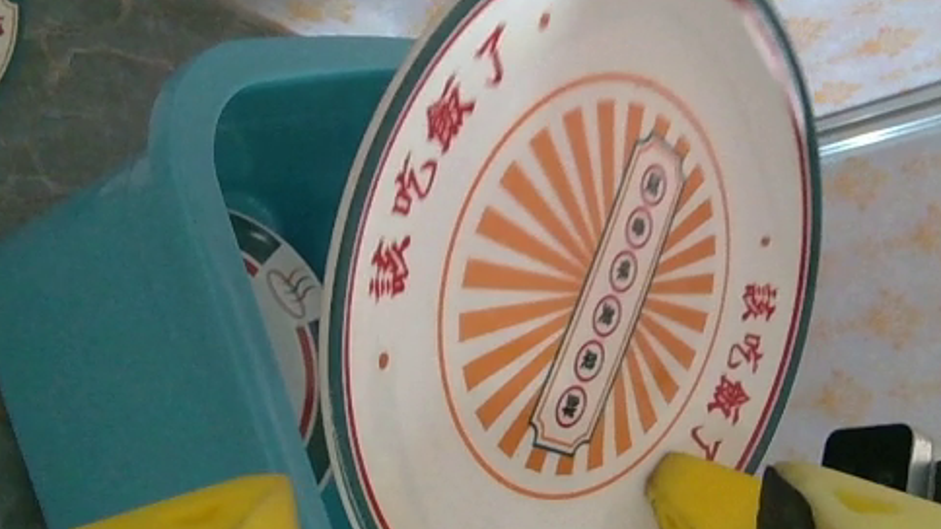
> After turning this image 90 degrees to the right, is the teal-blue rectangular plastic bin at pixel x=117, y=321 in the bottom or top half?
top
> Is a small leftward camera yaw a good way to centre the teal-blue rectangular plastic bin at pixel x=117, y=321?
yes
